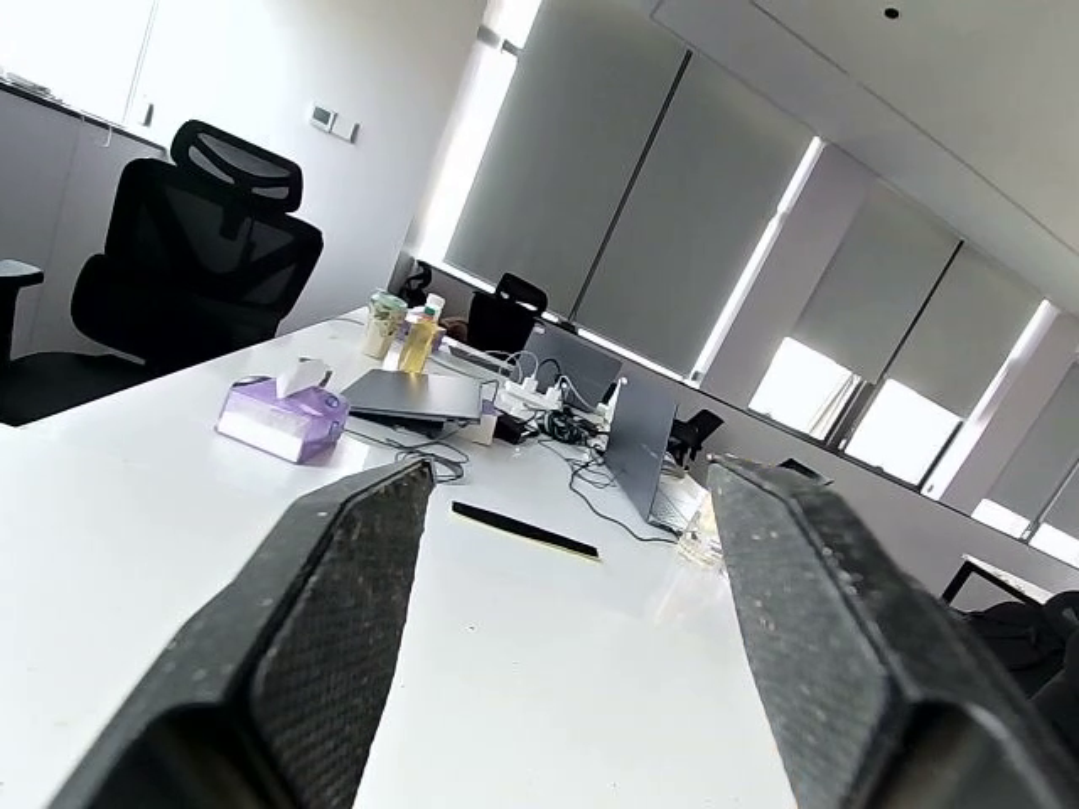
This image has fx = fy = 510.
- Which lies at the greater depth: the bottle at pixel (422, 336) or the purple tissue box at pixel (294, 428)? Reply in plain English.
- Ranking the bottle at pixel (422, 336) and the purple tissue box at pixel (294, 428) by depth, the farther comes out as the bottle.
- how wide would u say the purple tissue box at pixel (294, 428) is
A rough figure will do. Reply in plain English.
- The real width of the purple tissue box at pixel (294, 428) is roughly 7cm.
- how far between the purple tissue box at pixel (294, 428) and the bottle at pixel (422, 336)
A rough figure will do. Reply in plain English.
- The distance separating the purple tissue box at pixel (294, 428) and the bottle at pixel (422, 336) is roughly 63cm.
